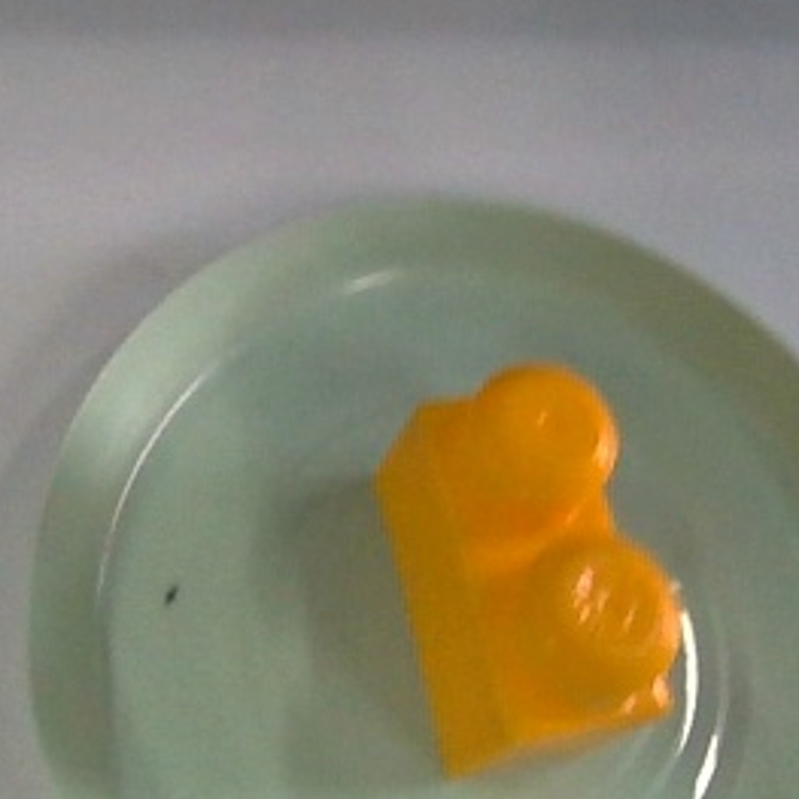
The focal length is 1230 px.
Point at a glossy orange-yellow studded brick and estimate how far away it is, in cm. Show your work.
Position in the image: (533, 563)
Edges: (471, 396), (575, 735)
Size in pixels = √((575 − 471)² + (735 − 396)²) = 355 px
True size ≈ 5.9 cm
Depth = focal length × true size ÷ size in pixels = 1230 × 5.9 ÷ 355 = 20.4 cm
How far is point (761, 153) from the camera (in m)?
0.345
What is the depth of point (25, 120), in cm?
30.0
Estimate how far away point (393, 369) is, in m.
0.271
